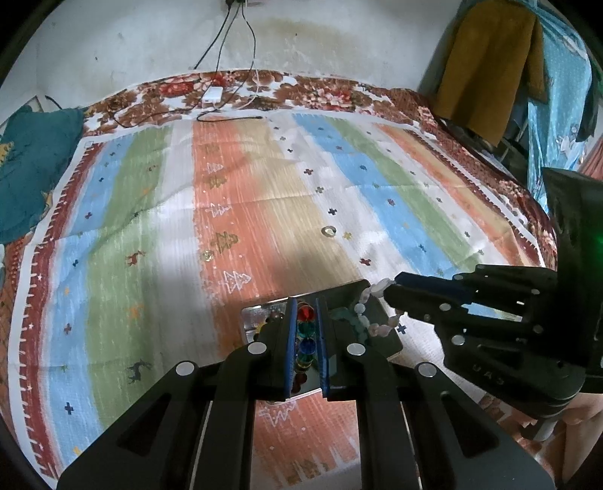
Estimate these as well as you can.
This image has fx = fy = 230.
**Question:** At what distance from the camera does the point at column 313, row 236 appear (cm)? Return JSON.
**Answer:** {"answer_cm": 36.2}

**Question:** Judge whether the point at column 433, row 272 lies more than 15 cm away from the camera. Return JSON.
**Answer:** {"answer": true}

**Question:** Depth-wise, the point at column 317, row 227 or the point at column 375, row 178: which comes first? Return JSON.
**Answer:** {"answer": "point at column 317, row 227"}

**Question:** How far does the point at column 320, row 325 sit from the point at column 433, row 272 (cm)? Return JSON.
**Answer:** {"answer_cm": 34.7}

**Question:** what is distance of the point at column 320, row 325 to the camera
In cm, please. Return JSON.
**Answer:** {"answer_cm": 9.2}

**Question:** I wonder if the point at column 250, row 155 is further away from the camera than the point at column 274, row 84. Return JSON.
**Answer:** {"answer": false}

